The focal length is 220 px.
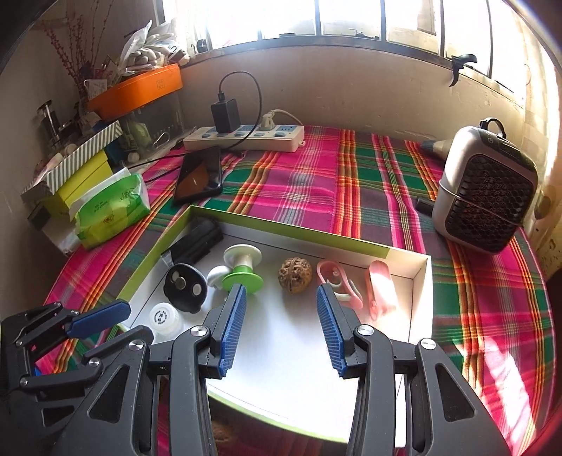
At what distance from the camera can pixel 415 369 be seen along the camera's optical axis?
6.0cm

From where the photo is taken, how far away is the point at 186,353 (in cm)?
6.5

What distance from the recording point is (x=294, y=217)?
0.244 metres

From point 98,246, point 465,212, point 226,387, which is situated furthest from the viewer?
point 98,246

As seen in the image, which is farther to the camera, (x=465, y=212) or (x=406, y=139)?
(x=406, y=139)

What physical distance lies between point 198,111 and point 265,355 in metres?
0.610

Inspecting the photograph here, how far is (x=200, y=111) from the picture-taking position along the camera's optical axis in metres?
0.506

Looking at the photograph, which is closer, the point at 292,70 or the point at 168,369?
the point at 168,369

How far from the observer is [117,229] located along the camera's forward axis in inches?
9.86

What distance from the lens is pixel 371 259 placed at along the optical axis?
177 millimetres

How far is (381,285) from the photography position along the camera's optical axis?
150 millimetres

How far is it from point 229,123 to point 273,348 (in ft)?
1.288

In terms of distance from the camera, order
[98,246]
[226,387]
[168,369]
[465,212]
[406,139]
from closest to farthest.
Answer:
[168,369] → [226,387] → [465,212] → [98,246] → [406,139]

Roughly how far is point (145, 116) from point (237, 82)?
0.795 ft

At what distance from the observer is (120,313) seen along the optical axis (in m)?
0.126

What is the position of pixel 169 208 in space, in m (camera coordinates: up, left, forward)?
(0.039, 0.159, 0.283)

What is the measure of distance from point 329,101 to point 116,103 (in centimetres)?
49.4

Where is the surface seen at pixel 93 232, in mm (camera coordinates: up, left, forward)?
(5, 273, 231)

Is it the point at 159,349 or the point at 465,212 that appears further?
the point at 465,212

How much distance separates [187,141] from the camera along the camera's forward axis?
40.9 cm

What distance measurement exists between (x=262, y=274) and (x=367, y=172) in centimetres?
22.6

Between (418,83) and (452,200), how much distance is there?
34.4 cm

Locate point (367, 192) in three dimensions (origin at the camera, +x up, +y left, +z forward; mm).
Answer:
(58, -117, 265)
